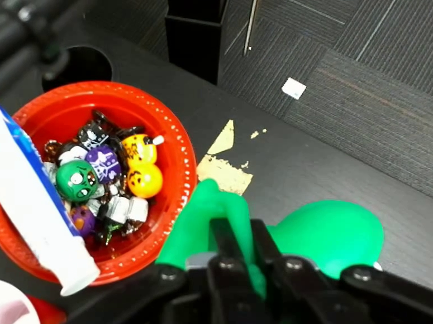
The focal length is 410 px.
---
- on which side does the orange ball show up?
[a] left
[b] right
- [a] left
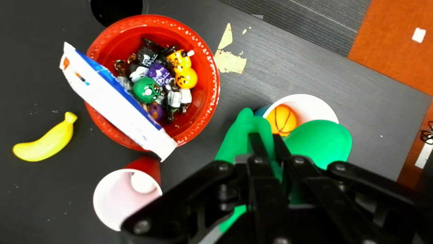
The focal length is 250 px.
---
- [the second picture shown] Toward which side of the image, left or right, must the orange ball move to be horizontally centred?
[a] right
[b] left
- [b] left
